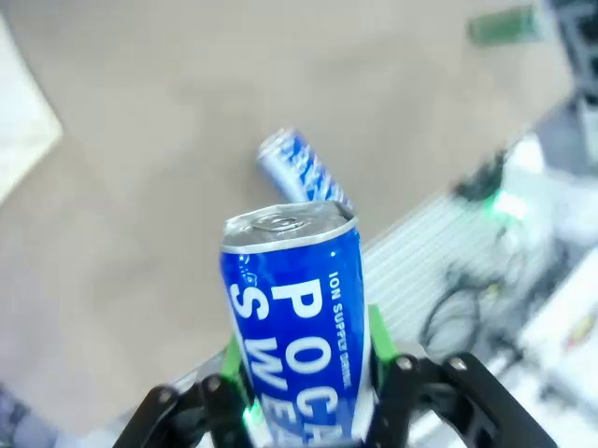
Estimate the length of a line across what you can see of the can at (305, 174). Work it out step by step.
Physical size ≈ 5.4 cm
Edges: (282, 192), (321, 163)
Size in the image = sqrt((321 - 282)^2 + (192 - 163)^2) = 49 px
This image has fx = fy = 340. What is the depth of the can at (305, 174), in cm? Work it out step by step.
Depth = focal length * physical size / size in the image = 340 * 5.4 / 49 = 37.5 cm
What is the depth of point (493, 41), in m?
0.44
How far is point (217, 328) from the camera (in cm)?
42.6
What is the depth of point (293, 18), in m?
0.35
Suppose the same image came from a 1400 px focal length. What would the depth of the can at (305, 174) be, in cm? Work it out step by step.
Depth = focal length * physical size / size in the image = 1400 * 5.4 / 49 = 154.3 cm
